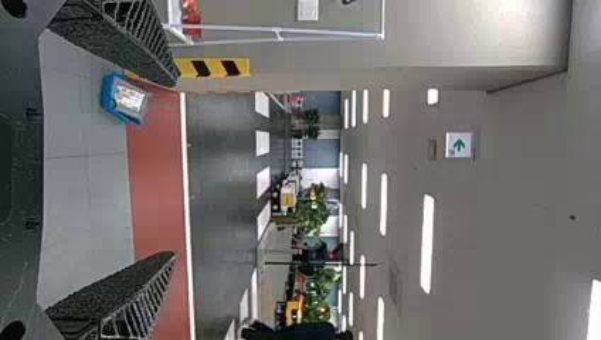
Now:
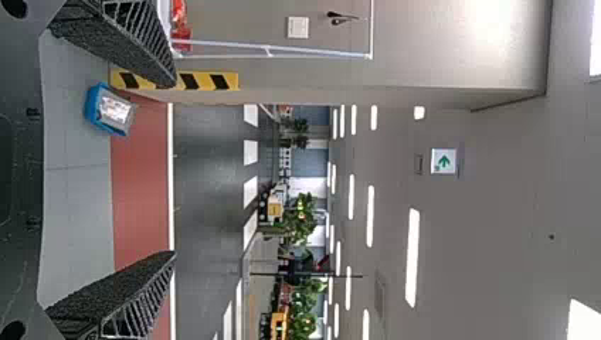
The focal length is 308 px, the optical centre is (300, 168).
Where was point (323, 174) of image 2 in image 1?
[335, 165]
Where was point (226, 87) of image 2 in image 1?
[237, 72]
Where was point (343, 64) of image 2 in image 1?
[355, 46]
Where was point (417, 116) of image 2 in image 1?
[430, 101]
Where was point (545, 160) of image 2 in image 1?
[565, 139]
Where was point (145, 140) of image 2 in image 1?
[159, 130]
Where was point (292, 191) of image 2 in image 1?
[305, 182]
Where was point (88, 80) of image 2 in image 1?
[104, 68]
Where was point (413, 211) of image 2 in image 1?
[427, 198]
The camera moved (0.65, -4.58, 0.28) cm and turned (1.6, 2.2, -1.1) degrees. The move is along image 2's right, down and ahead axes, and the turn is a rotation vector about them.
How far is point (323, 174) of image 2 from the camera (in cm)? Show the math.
In image 1: (335, 165)
Lens distortion: small
Without the rotation = (335, 165) rotated by (-1.6, -2.2, 1.1) degrees = (323, 174)
Disparity in x = 323 − 323 = 0 px, too small to triangulate
Depth ≈ 1367.6 cm
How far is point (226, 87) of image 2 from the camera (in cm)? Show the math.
In image 1: (237, 72)
Lens distortion: small
Without the rotation = (237, 72) rotated by (-1.6, -2.2, 1.1) degrees = (227, 79)
Disparity in y = 79 − 87 = -8 px, too small to triangulate
Depth ≈ 192.2 cm
